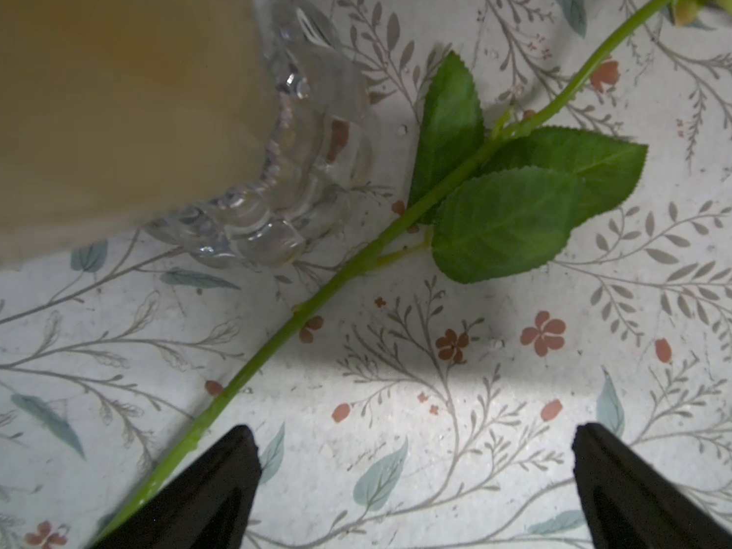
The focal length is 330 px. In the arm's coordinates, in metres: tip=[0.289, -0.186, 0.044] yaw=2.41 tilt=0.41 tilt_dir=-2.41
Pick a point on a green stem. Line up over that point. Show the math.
Green stem: at (368, 260)
Where the gripper would land: (408, 386)
Offset right in the image: about -0.015 m
Offset up in the image: about 0.046 m
Image right, in the arm's axes = (cos(yaw), sin(yaw)) = (cos(2.41), sin(2.41)) = (-0.744, 0.668)
Image up, in the arm's axes = (-sin(yaw), cos(yaw)) = (-0.668, -0.744)
Move = offset right * image right + offset up * image up = -0.015 * (-0.744, 0.668) + 0.046 * (-0.668, -0.744) = (-0.020, -0.044) m
New position = tip + move = (0.289, -0.186) + (-0.020, -0.044) = (0.269, -0.230) m
Length of the move = sqrt((-0.020)^2 + (-0.044)^2) = 0.048 m
Lined up before the move (within 0.02 m)? 0.048 >= 0.02, so no
